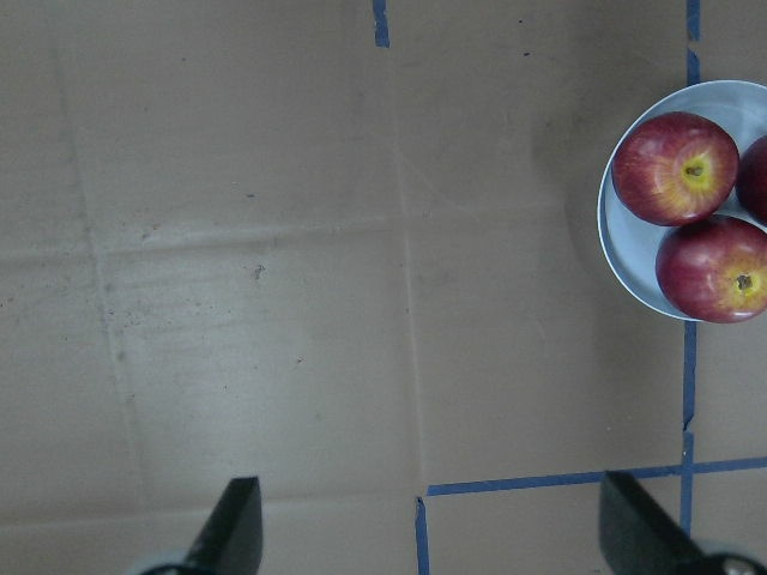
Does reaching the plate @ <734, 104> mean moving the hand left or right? right
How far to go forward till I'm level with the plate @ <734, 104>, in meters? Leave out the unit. 0.285
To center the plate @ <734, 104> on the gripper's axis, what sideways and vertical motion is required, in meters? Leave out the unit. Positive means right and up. [0.253, 0.167]
